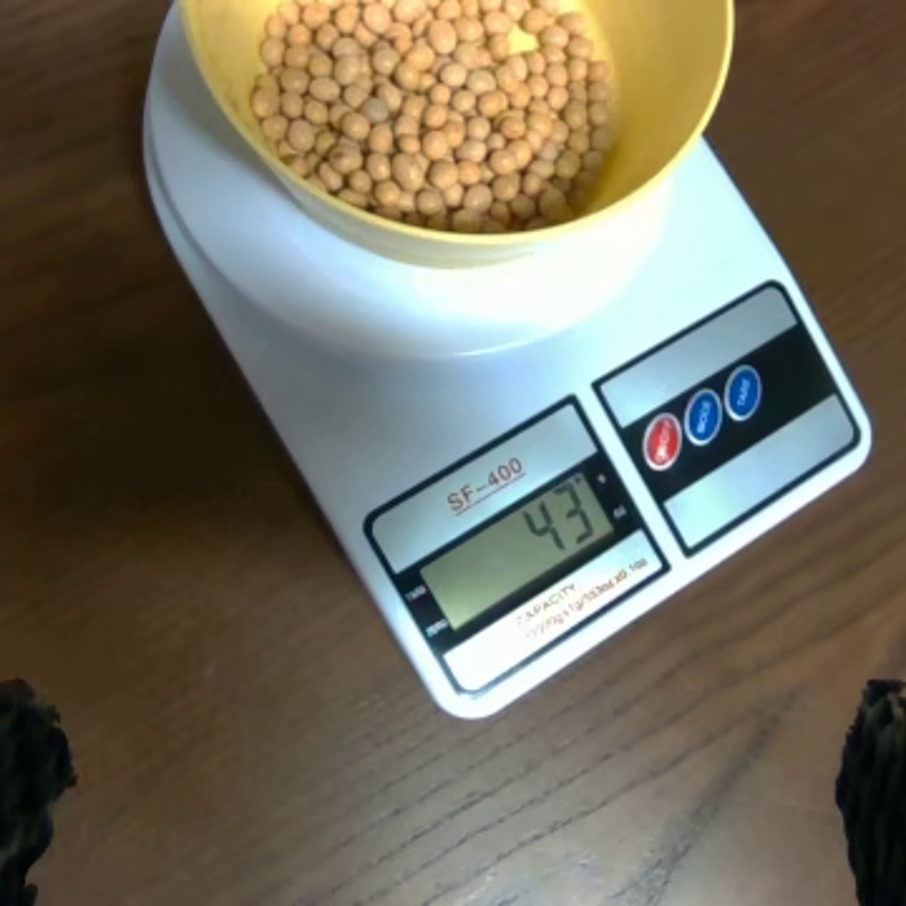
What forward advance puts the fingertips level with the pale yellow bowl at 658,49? Close to 154 mm.
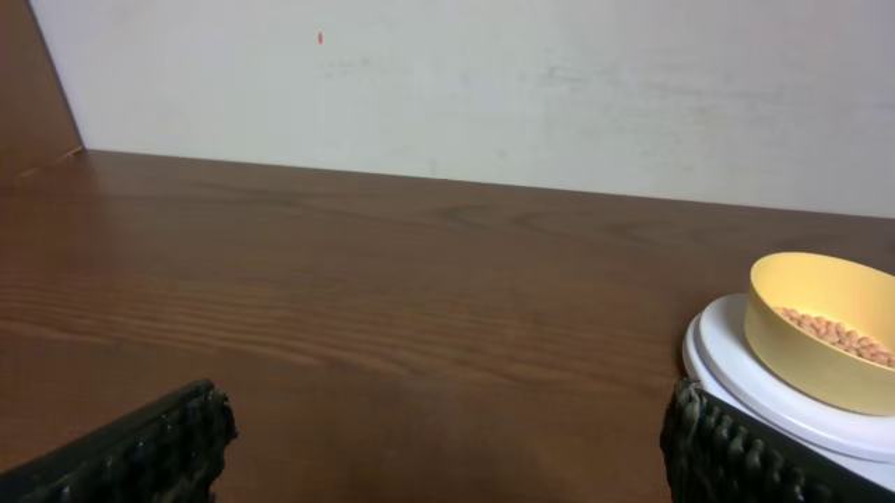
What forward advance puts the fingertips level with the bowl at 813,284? Close to 211 mm.
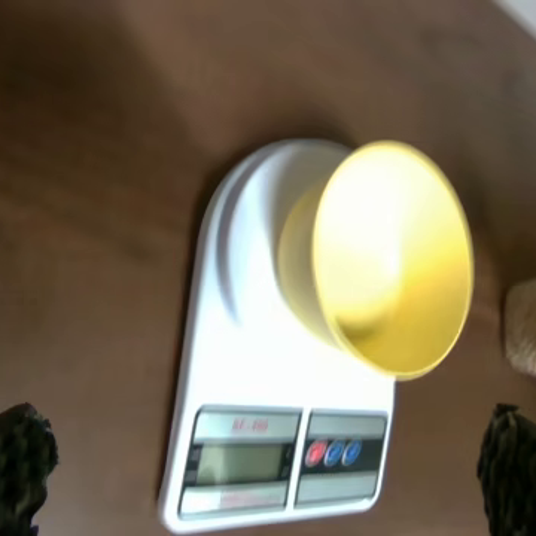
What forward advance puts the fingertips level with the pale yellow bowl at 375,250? Close to 201 mm.
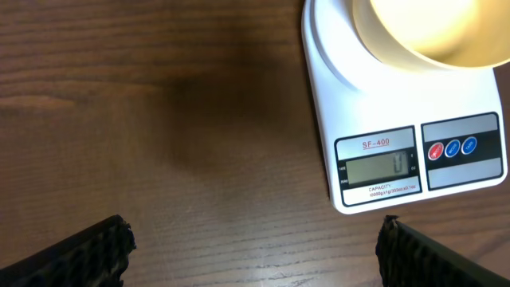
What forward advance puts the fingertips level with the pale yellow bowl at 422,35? Close to 139 mm.
